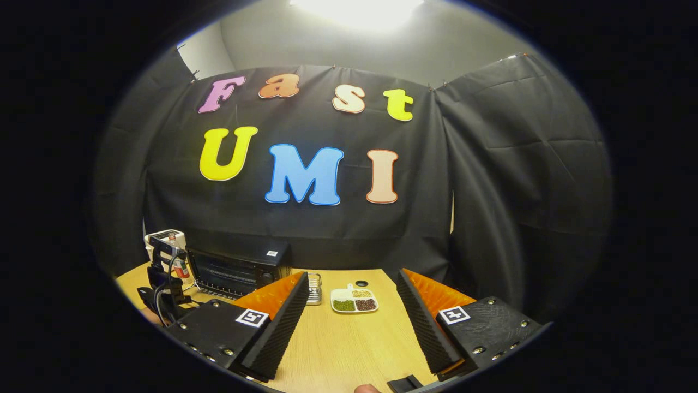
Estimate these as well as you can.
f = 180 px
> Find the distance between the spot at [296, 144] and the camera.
roughly 70.1 centimeters
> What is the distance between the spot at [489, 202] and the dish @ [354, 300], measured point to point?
roughly 68.1 centimeters
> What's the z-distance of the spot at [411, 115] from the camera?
roughly 79.5 centimeters
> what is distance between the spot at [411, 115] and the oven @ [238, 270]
roughly 110.9 centimeters
